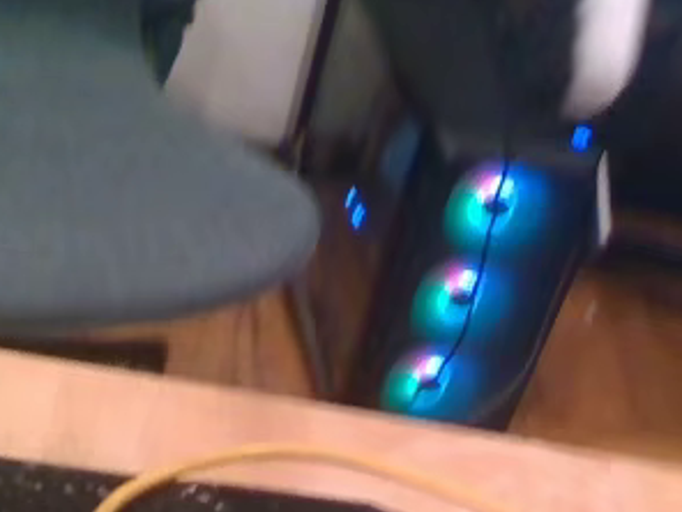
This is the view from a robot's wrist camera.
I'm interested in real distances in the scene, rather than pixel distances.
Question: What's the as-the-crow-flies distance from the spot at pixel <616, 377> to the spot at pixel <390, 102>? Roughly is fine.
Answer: It comes to 2 feet.

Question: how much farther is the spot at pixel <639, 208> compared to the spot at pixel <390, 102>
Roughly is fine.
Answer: Just about 2 feet.

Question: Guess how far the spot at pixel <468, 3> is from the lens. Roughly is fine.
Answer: Its depth is about 7 feet.

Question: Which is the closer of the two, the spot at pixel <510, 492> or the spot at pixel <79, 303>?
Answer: It's the spot at pixel <510, 492>.

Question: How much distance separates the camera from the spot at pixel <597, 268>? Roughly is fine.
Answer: It's about 8 feet away.

